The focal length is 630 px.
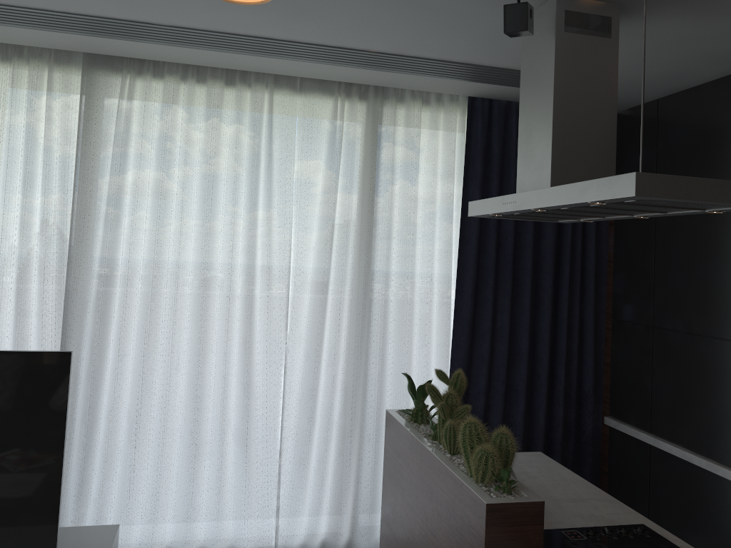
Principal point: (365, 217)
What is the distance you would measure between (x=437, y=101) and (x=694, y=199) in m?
2.16

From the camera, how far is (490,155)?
3.63 metres

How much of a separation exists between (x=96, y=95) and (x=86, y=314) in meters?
1.10

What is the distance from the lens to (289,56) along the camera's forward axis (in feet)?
9.80

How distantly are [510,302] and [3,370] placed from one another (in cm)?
256

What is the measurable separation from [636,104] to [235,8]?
7.67 ft

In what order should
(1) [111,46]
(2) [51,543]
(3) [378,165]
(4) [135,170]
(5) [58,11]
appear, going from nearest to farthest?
(2) [51,543]
(5) [58,11]
(1) [111,46]
(4) [135,170]
(3) [378,165]

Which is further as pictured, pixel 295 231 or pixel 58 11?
pixel 295 231

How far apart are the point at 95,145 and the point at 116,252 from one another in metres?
0.55

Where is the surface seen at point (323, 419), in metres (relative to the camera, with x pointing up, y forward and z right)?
(-1.09, 3.40, -0.22)

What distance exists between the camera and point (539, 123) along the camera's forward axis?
2.23m

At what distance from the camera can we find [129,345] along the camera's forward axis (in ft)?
10.5

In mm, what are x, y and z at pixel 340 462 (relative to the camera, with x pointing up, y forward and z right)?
(-1317, 3399, -133)

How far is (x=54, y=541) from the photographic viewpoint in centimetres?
186

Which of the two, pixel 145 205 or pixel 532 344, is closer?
pixel 145 205

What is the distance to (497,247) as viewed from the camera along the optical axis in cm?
358

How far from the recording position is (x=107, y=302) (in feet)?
10.3

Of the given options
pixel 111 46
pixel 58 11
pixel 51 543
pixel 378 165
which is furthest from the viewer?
pixel 378 165

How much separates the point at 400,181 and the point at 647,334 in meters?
1.57

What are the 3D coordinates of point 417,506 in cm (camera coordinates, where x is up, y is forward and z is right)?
(-103, 225, 19)

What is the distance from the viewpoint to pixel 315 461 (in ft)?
11.1

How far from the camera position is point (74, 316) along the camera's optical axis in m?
3.12

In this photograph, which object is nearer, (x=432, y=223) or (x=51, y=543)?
(x=51, y=543)
